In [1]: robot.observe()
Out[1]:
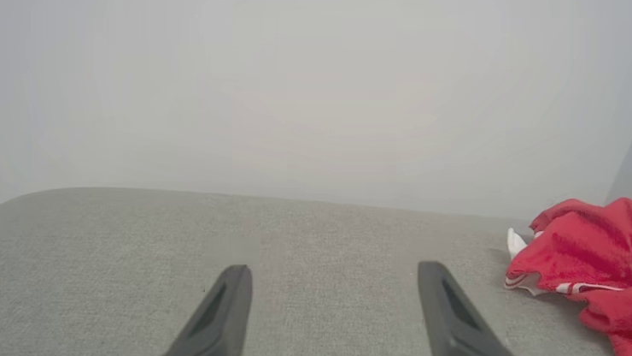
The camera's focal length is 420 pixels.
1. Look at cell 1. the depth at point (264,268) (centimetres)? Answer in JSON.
{"estimate_cm": 36.3}
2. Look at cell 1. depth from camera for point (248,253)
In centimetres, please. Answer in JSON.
{"estimate_cm": 38.4}
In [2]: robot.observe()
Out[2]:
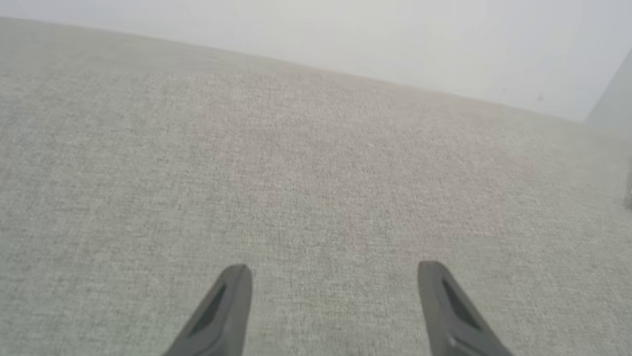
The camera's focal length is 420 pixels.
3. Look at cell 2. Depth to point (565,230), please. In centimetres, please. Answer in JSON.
{"estimate_cm": 24.0}
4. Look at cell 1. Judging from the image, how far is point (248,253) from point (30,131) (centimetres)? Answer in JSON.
{"estimate_cm": 51.0}
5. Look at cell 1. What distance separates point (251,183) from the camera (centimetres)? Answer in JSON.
{"estimate_cm": 72.6}
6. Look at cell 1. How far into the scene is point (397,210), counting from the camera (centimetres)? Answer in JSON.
{"estimate_cm": 49.3}
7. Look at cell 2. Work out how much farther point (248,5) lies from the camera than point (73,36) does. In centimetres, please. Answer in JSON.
{"estimate_cm": 22.0}
